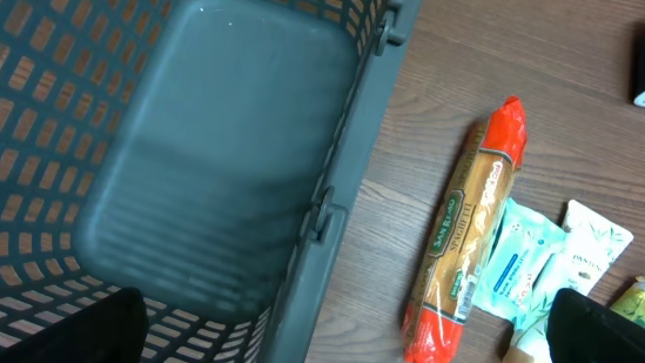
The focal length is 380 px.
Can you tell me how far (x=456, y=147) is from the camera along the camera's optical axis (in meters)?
0.465

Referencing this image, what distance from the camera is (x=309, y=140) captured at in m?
0.440

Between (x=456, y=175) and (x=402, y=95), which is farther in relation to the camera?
(x=402, y=95)

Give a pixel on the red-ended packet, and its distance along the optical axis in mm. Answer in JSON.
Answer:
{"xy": [463, 239], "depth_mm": 396}

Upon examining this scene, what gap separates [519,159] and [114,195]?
45.5 centimetres

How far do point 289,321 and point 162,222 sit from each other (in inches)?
11.92

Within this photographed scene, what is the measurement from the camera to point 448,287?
387mm

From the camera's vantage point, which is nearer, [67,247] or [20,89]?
[20,89]

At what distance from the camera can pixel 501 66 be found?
480 mm

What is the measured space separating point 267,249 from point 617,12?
55.4 centimetres

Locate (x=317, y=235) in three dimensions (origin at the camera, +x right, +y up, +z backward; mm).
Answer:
(-2, -25, -180)

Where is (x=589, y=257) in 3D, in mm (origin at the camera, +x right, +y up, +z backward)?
(297, -85, -408)

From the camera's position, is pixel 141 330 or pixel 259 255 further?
pixel 259 255

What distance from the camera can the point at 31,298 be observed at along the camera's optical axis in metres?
0.320

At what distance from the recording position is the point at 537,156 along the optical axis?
462 millimetres

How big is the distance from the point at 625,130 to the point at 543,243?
0.661 ft

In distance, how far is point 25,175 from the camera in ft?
1.117

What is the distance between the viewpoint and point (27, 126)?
0.327 m
